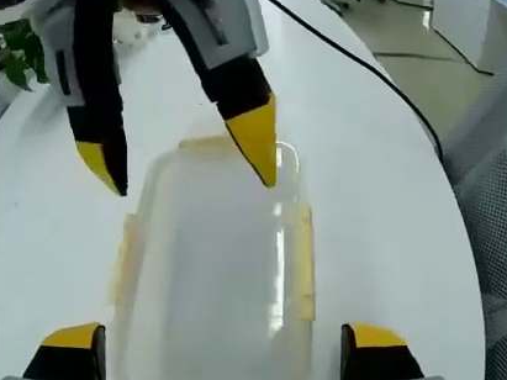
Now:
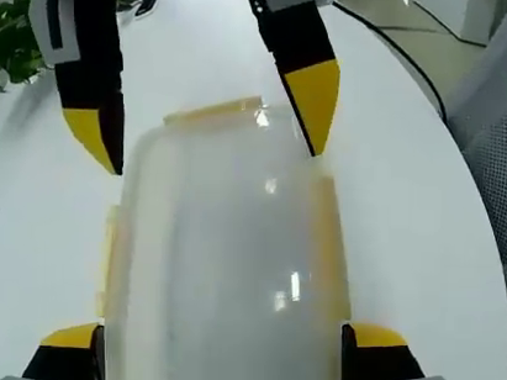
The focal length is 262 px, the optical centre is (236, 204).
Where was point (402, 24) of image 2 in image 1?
[420, 51]
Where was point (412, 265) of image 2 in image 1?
[390, 288]
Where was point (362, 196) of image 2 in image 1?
[350, 223]
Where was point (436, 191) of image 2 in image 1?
[420, 222]
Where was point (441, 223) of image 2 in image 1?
[422, 252]
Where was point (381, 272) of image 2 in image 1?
[361, 291]
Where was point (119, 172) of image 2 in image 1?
moved
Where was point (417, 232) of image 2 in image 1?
[398, 259]
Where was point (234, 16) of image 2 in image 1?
hidden
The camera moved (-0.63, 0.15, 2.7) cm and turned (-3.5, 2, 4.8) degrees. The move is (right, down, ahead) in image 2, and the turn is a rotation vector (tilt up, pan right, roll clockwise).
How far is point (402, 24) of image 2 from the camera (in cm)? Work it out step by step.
Match in image 1: (420, 51)
Lens distortion: too large to triangulate
Depth ≈ 145.6 cm
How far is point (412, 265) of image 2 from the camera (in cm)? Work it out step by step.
Match in image 1: (390, 288)
Lens distortion: too large to triangulate
Depth ≈ 15.0 cm
